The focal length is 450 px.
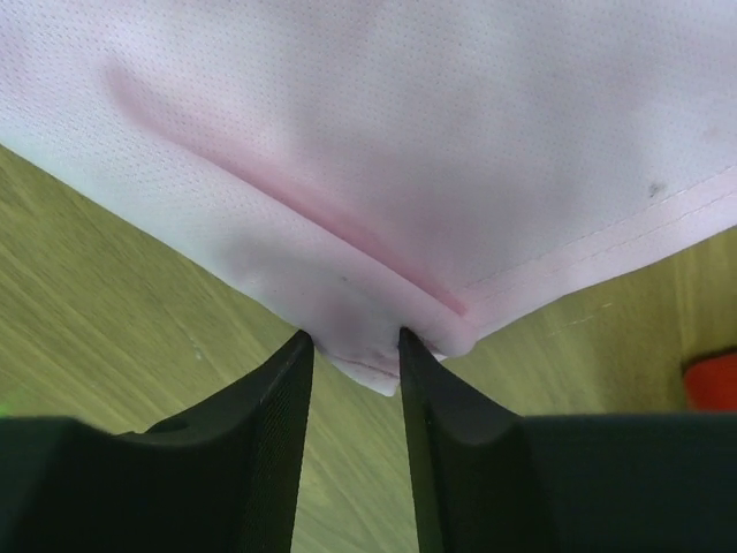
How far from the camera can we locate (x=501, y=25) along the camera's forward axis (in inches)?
3.66

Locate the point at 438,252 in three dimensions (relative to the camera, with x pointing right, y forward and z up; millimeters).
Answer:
(19, 128, 7)

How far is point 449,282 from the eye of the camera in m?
0.13

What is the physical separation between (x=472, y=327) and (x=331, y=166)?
66mm

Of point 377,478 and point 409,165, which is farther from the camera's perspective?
point 377,478

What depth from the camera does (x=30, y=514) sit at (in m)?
0.03

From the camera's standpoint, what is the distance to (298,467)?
122 millimetres

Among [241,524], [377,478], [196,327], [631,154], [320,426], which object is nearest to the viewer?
[241,524]

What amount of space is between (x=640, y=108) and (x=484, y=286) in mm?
59

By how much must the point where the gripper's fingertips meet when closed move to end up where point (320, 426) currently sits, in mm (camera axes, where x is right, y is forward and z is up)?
(-15, 34, -40)

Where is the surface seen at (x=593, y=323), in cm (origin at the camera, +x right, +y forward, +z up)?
(7.1, 14.4, -1.4)

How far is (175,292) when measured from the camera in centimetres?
14.4

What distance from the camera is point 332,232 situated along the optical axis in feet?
0.41

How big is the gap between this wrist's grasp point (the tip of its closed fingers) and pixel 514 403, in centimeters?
6.9

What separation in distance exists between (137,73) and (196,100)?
0.045 feet

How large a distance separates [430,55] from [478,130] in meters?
0.02

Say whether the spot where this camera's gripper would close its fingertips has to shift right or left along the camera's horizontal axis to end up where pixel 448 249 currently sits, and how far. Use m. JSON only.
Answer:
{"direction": "right", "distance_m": 0.028}

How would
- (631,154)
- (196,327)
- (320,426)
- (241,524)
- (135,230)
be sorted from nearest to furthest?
(241,524), (631,154), (135,230), (196,327), (320,426)

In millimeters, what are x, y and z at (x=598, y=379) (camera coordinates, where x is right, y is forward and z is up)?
(80, 159, -36)

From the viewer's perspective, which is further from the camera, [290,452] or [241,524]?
[290,452]

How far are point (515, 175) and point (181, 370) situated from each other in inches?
5.24

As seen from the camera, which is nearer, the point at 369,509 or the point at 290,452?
the point at 290,452

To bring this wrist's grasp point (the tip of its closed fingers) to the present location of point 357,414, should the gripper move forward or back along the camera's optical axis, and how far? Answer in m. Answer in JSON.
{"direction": "forward", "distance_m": 0.028}

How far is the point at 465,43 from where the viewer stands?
3.75 inches

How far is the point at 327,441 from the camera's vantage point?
18.9 centimetres

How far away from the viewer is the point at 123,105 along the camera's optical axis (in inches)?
4.12

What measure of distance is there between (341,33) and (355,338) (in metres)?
0.09
